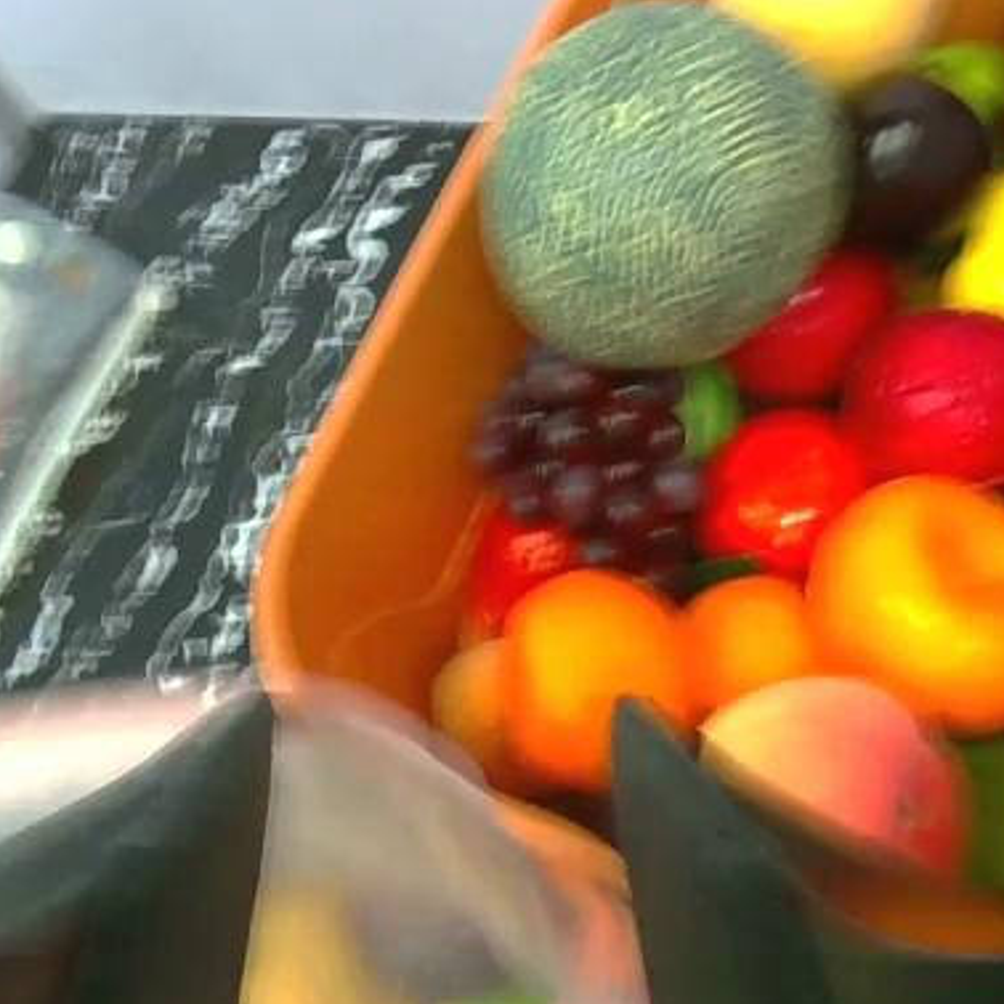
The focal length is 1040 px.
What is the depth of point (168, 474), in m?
0.626
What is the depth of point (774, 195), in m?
0.317
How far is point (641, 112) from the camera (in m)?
0.308
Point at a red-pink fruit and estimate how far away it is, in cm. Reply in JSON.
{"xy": [822, 750], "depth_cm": 28.5}
